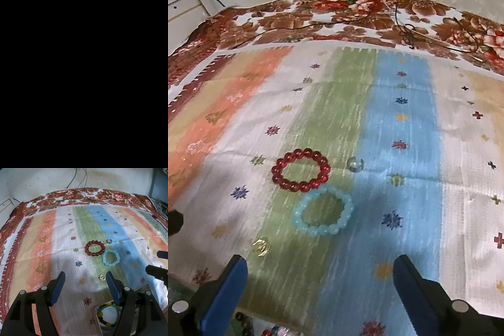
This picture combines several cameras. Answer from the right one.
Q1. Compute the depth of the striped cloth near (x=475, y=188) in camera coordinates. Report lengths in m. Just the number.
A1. 0.272

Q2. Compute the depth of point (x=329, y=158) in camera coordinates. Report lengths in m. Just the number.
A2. 0.313

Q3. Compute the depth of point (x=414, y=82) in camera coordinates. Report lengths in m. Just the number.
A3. 0.445

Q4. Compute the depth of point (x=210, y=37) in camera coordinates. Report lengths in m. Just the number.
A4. 0.751

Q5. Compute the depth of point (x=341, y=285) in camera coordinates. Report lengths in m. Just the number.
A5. 0.207

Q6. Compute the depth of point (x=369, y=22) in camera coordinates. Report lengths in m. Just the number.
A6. 0.685

